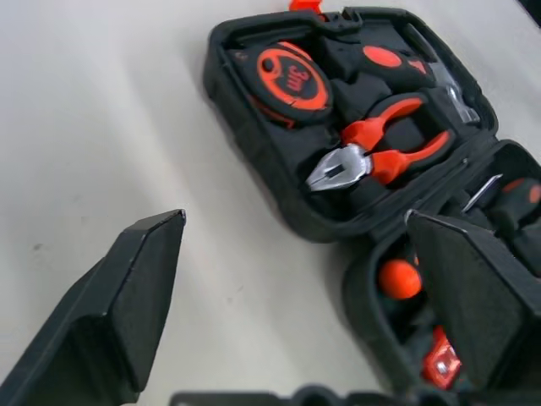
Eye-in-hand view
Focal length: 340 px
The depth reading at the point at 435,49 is 296 mm.
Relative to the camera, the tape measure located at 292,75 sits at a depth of 197 mm.
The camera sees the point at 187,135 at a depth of 182 mm.
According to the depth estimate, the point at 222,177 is 180 mm from the camera.
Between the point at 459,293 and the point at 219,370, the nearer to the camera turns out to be the point at 459,293.
